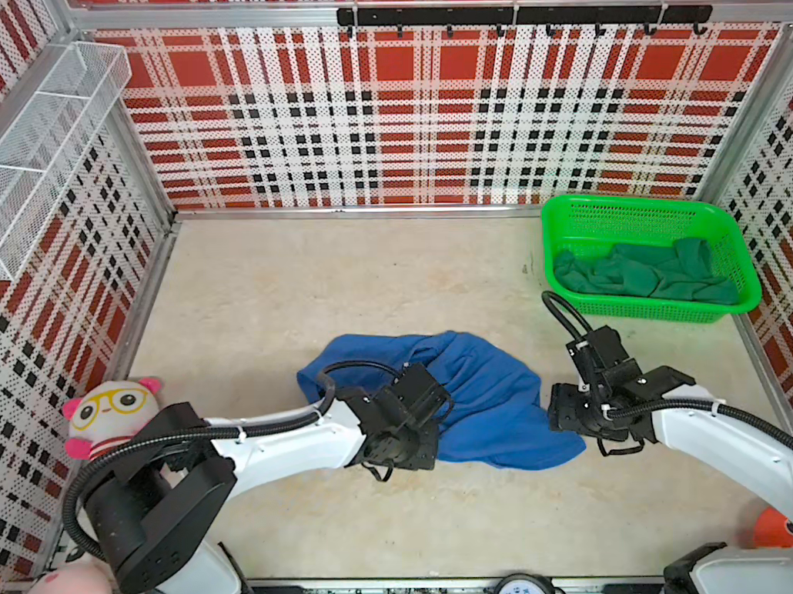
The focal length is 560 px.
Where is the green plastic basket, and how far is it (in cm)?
(662, 260), 112.0 cm
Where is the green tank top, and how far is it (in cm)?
(681, 271), 110.9 cm
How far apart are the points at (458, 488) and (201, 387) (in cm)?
45.6
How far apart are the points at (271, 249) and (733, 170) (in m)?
0.963
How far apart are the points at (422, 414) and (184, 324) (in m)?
0.571
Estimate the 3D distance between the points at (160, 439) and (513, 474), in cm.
58.4
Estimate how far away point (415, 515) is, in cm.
84.0
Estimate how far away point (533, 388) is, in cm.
95.1
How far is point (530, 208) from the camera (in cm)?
128.9
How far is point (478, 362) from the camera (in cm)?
97.9
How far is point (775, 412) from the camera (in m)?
0.965
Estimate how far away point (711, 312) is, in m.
1.000
